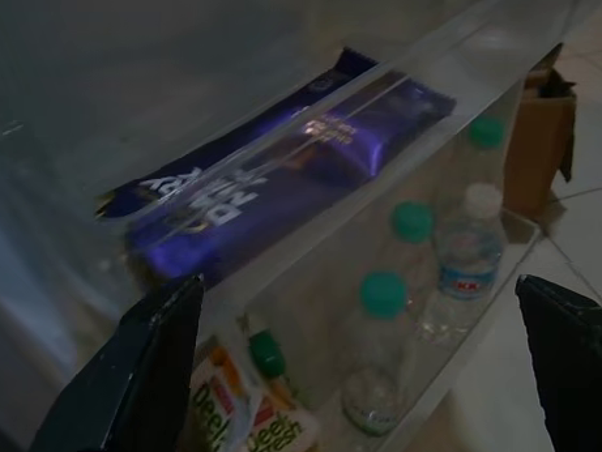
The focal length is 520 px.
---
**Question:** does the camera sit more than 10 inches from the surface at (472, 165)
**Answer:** yes

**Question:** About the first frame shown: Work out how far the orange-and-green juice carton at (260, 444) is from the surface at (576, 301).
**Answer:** about 10.2 inches

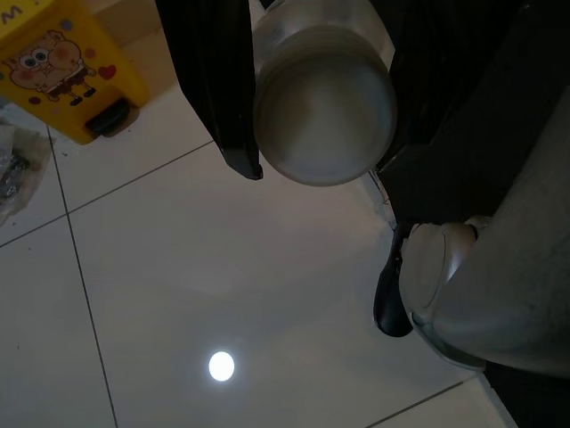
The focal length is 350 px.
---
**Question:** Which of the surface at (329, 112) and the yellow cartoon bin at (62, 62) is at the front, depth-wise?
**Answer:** the surface at (329, 112)

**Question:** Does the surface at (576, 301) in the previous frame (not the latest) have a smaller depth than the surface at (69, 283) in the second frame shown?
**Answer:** yes

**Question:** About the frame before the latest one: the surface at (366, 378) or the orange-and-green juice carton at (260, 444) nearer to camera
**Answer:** the orange-and-green juice carton at (260, 444)

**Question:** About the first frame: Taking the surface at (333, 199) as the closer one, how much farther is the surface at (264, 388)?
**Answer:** about 4.7 inches

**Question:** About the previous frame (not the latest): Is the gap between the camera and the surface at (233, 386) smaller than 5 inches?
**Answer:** no

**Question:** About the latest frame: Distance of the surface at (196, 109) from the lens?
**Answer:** about 3.0 inches

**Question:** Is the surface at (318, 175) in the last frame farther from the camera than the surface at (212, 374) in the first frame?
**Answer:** no

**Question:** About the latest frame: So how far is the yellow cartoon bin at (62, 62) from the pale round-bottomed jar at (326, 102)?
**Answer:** about 23.9 inches

